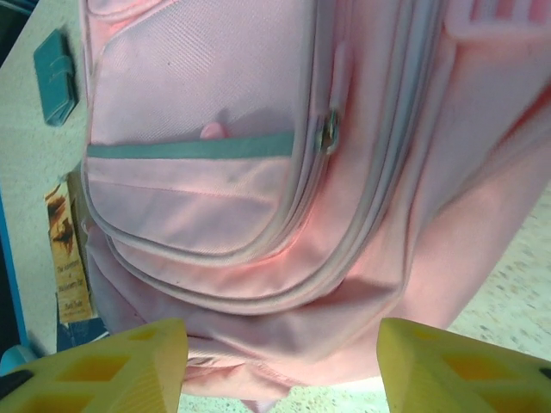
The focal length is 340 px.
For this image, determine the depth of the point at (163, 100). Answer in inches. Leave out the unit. 7.6
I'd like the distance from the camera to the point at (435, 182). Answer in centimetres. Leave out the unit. 14.1
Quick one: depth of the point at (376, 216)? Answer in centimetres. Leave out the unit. 14.8
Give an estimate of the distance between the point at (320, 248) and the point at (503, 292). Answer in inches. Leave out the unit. 4.2
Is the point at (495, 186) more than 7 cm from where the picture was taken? Yes.
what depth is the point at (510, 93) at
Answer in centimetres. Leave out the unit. 13.4
